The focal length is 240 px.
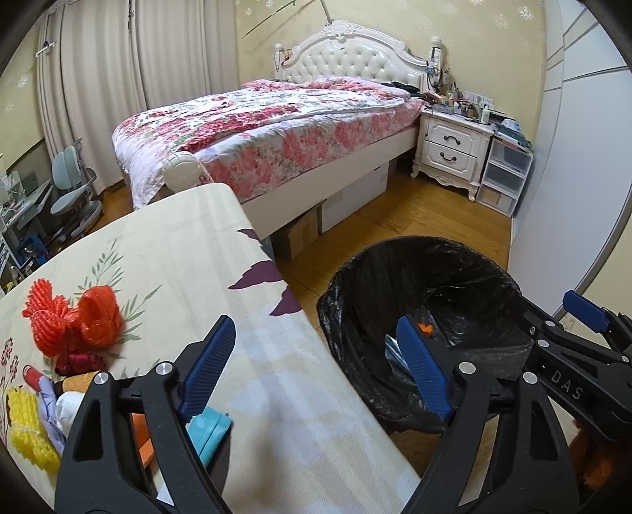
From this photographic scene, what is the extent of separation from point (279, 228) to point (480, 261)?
0.714 m

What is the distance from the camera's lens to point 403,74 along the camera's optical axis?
5.053 feet

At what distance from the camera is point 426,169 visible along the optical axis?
162.6cm

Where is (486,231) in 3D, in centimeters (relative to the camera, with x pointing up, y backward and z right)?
(15.3, -125.2, 106.0)

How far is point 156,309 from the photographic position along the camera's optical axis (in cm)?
17.2

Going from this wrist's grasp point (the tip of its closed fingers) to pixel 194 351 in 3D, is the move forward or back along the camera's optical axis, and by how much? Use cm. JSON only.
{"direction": "back", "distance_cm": 5.0}

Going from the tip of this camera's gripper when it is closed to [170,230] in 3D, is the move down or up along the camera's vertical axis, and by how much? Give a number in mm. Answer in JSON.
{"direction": "up", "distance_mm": 65}

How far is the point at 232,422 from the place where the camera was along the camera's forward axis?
0.379 feet

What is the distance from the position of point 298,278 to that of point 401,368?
31.16 inches

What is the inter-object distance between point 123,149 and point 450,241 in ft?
4.396

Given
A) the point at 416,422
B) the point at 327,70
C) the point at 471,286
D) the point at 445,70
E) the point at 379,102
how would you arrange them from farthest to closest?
the point at 327,70 > the point at 445,70 > the point at 379,102 > the point at 471,286 > the point at 416,422

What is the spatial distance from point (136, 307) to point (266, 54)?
11.058ft

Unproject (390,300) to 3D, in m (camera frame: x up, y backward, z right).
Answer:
(-0.064, -0.335, 0.104)

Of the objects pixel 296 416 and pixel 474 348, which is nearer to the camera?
pixel 296 416

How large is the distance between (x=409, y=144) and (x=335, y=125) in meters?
0.916

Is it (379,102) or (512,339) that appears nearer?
(512,339)

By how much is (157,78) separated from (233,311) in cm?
300.1

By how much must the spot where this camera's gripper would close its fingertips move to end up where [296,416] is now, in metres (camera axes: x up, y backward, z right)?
(-0.061, 0.008, -0.012)

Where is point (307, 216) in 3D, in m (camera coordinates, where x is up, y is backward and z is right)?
(0.172, -1.052, -0.040)

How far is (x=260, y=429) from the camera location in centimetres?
11.4

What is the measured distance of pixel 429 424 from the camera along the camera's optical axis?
156mm

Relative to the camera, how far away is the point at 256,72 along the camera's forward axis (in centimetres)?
252.5

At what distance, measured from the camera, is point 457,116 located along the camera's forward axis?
4.220 ft

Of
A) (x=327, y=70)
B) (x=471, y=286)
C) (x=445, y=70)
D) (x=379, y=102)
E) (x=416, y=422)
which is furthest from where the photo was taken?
(x=327, y=70)

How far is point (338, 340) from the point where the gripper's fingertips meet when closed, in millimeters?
98

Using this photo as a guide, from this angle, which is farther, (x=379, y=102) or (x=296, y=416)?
(x=379, y=102)

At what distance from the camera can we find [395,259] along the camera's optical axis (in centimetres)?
33.9
